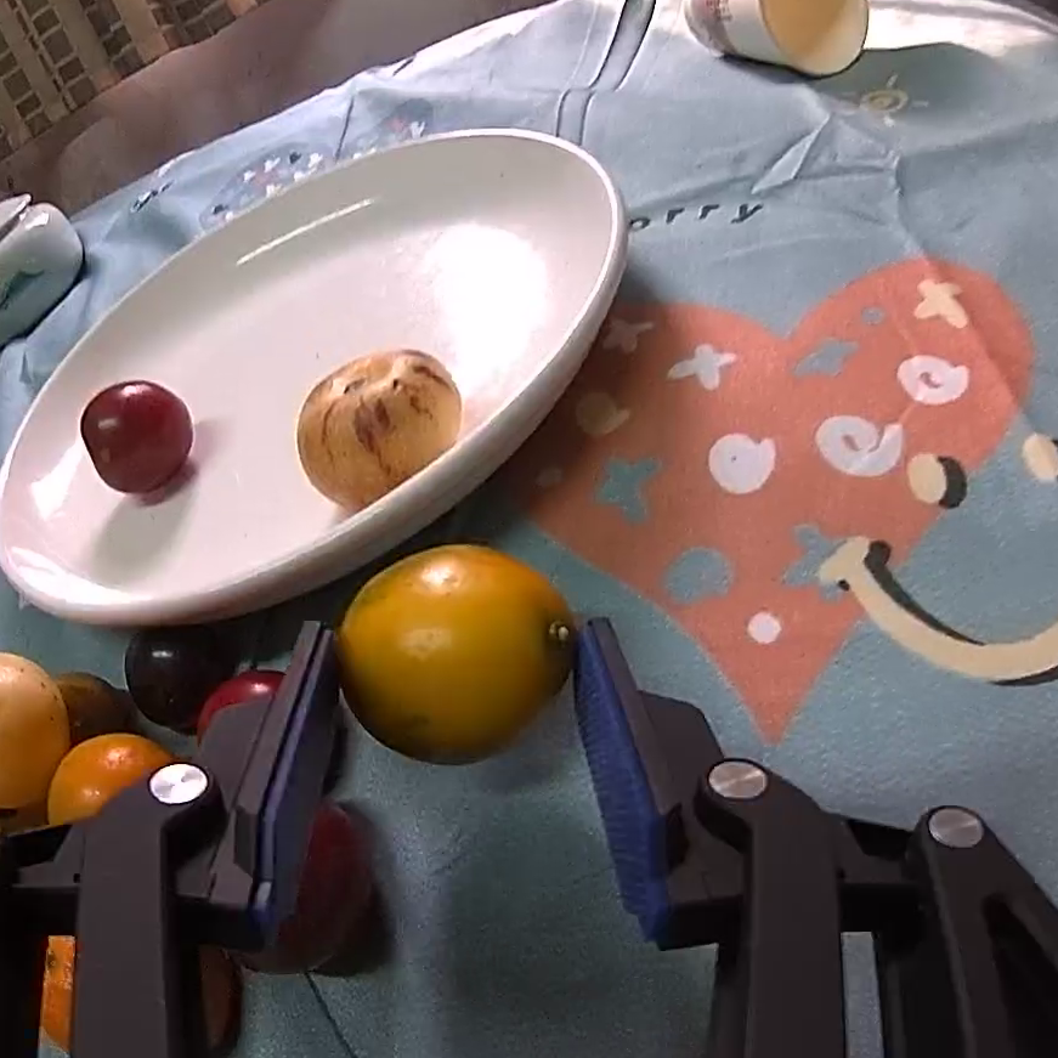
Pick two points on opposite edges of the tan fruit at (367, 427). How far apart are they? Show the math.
Real span ≈ 4.3 cm
Opposite edges: (304, 470), (447, 374)
Apparent span = √((447 - 304)² + (470 - 374)²) = 172 px
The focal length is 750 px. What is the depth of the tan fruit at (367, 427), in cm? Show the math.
Depth = focal length × real span / apparent span = 750 × 4.3 / 172 = 18.8 cm
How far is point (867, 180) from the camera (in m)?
0.22
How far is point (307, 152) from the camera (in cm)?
47.4
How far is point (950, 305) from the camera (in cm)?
17.1
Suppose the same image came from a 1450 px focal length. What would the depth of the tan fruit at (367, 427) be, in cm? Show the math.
Depth = focal length × real span / apparent span = 1450 × 4.3 / 172 = 36.2 cm
